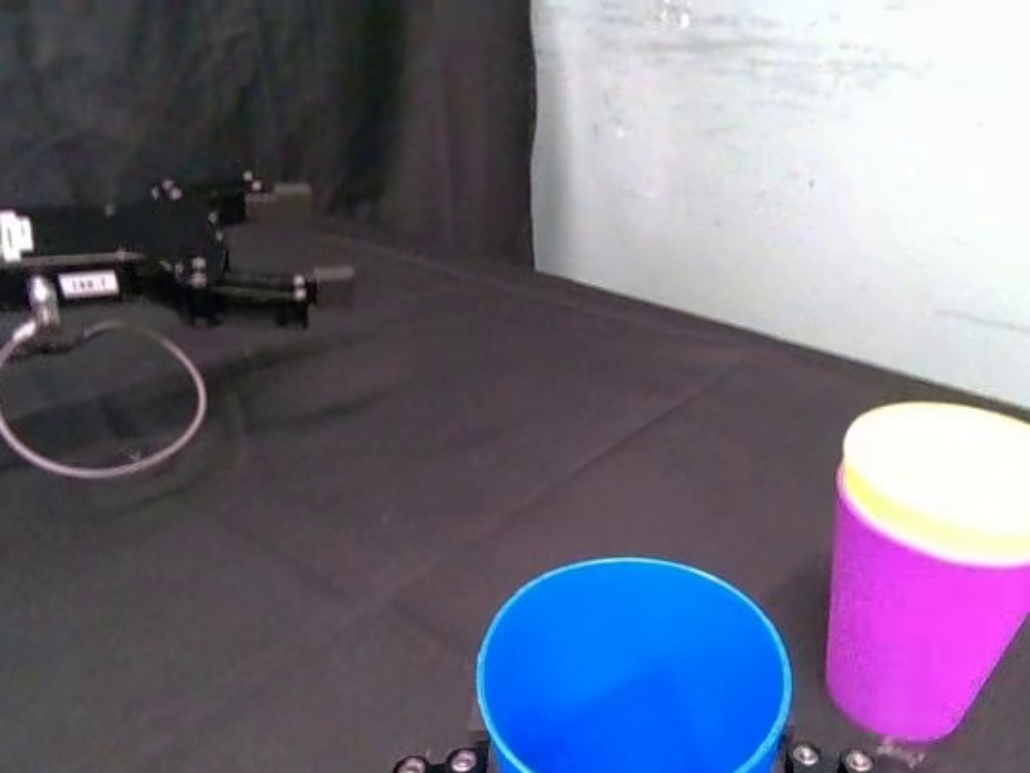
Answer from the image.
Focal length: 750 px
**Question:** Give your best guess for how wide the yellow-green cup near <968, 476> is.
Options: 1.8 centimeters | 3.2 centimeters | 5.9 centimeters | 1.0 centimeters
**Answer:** 5.9 centimeters

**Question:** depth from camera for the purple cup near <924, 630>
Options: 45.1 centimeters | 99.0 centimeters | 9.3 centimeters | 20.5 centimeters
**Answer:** 20.5 centimeters

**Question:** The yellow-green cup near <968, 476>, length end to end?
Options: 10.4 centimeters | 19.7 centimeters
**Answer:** 10.4 centimeters

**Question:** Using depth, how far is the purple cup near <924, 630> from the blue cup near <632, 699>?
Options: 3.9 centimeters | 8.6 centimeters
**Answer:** 8.6 centimeters

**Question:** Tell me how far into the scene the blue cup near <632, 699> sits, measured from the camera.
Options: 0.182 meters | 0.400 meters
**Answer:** 0.182 meters

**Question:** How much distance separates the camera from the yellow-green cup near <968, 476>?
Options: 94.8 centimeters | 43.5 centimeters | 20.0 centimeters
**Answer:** 20.0 centimeters

